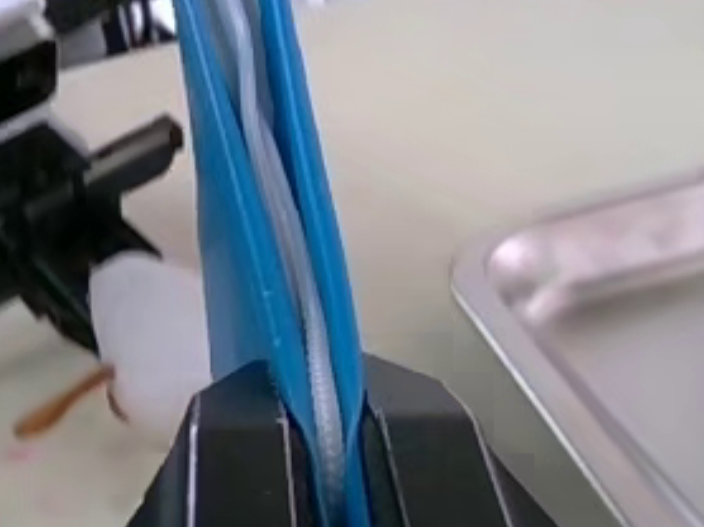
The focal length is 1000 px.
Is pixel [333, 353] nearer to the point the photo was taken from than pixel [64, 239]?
yes
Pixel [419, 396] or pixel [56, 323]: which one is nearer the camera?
pixel [419, 396]
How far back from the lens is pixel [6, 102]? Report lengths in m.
about 0.315 m
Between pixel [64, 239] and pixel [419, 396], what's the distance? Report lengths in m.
about 0.271 m
